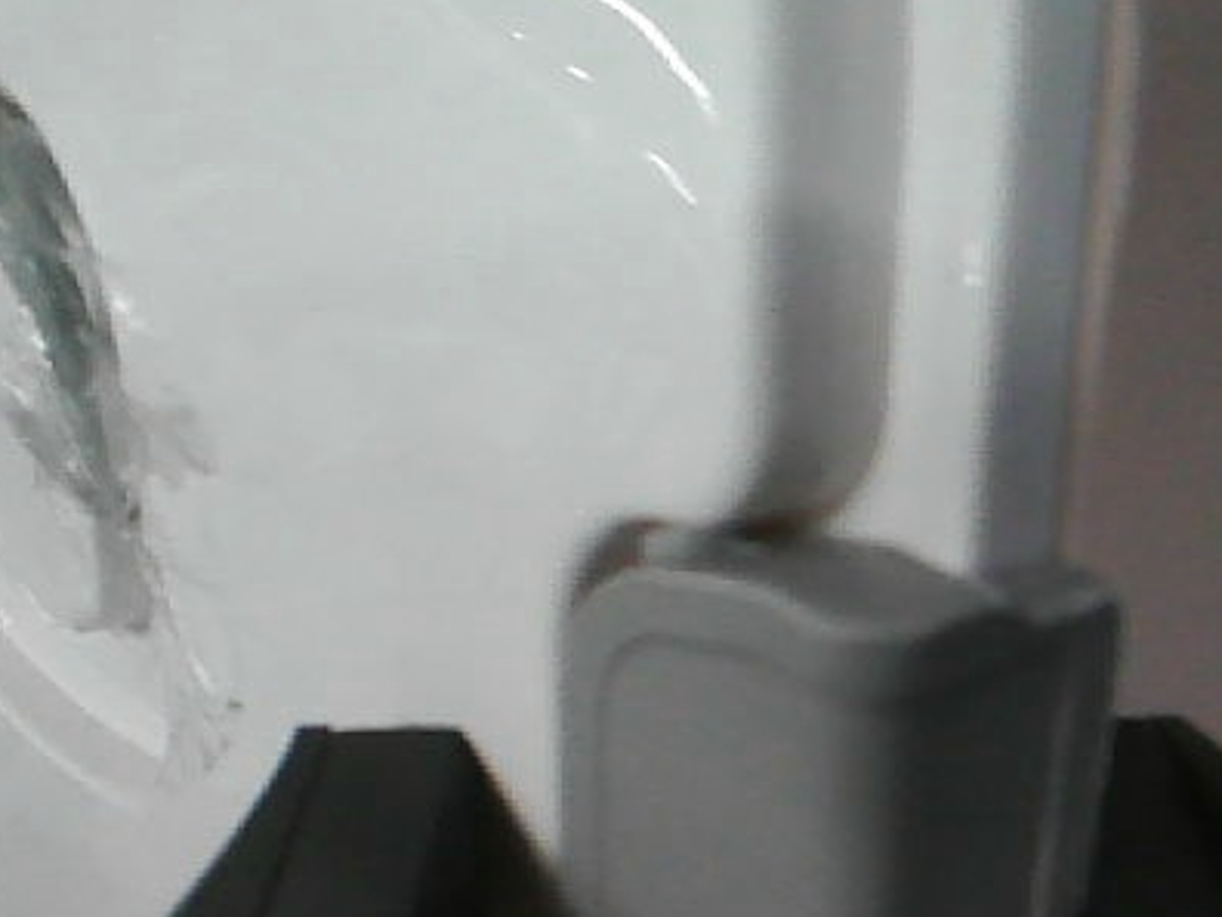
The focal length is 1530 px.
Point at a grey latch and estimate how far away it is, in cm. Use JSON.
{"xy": [834, 745], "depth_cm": 8.0}
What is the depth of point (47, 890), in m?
0.21
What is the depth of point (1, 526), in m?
0.17
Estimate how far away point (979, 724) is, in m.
0.08
